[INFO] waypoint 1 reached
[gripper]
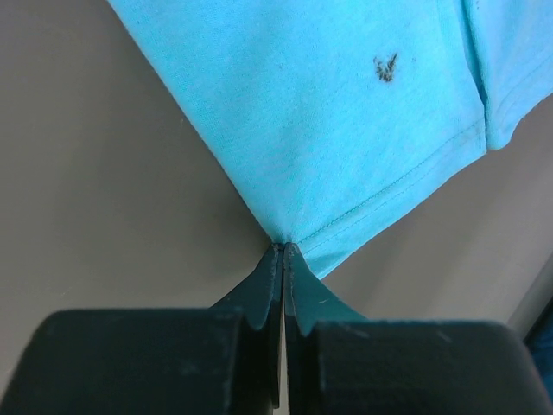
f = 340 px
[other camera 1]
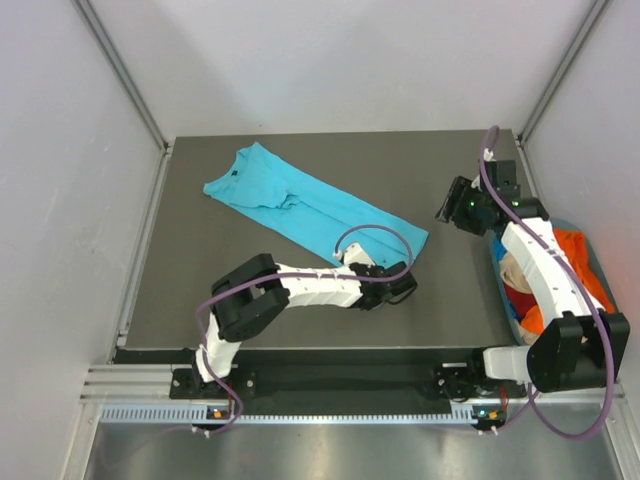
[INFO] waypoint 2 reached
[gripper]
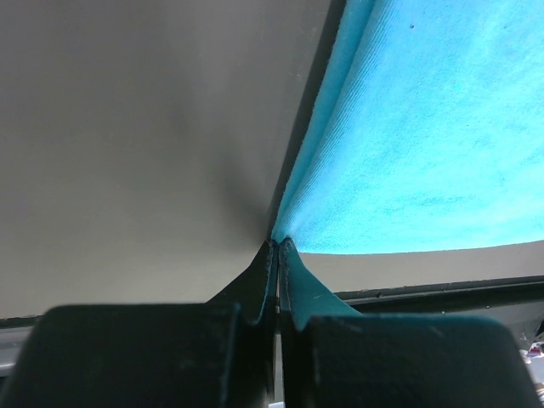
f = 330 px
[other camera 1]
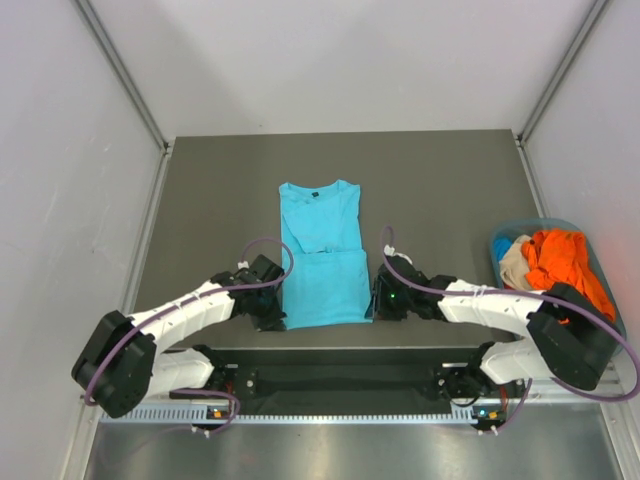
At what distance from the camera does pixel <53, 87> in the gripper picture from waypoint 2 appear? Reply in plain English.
Pixel <53, 87> in the gripper picture from waypoint 2 has a depth from the camera of 0.085 metres.
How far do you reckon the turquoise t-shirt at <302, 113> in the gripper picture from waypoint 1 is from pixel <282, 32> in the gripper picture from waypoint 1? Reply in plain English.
Going straight from the turquoise t-shirt at <302, 113> in the gripper picture from waypoint 1 to pixel <282, 32> in the gripper picture from waypoint 1 covers 0.029 metres.
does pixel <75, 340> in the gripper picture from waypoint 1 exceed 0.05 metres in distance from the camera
No.
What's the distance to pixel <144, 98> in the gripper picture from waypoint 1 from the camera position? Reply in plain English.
Pixel <144, 98> in the gripper picture from waypoint 1 is at a depth of 0.107 metres.
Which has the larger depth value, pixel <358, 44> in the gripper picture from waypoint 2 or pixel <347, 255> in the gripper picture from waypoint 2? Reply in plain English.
When pixel <358, 44> in the gripper picture from waypoint 2 and pixel <347, 255> in the gripper picture from waypoint 2 are compared by camera distance, the farther is pixel <347, 255> in the gripper picture from waypoint 2.
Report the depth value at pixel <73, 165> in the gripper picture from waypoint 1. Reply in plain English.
Relative to the camera, pixel <73, 165> in the gripper picture from waypoint 1 sits at a depth of 0.105 metres.
